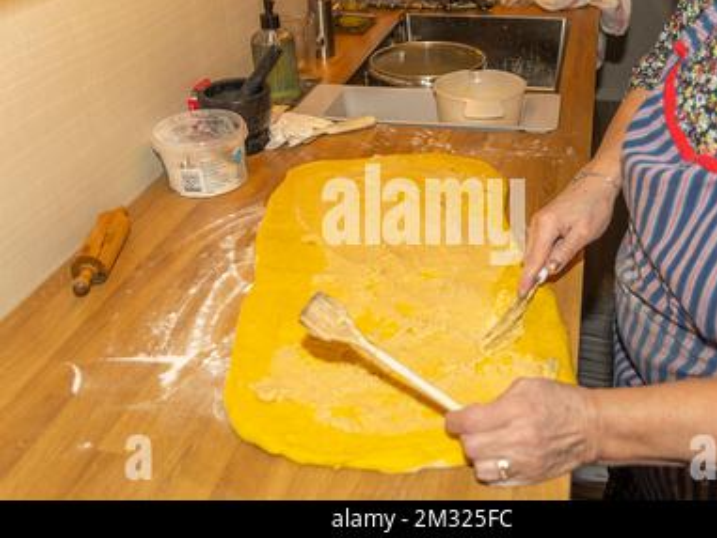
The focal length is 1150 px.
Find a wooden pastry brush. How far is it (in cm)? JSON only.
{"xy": [347, 332], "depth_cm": 132.6}
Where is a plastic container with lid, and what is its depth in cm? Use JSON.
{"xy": [202, 151], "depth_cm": 167.9}
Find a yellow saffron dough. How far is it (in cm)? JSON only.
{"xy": [392, 313], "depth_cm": 148.2}
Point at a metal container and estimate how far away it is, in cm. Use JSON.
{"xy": [422, 63], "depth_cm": 226.6}
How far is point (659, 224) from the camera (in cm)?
144.0
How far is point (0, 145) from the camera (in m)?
1.43
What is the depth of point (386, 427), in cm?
132.8
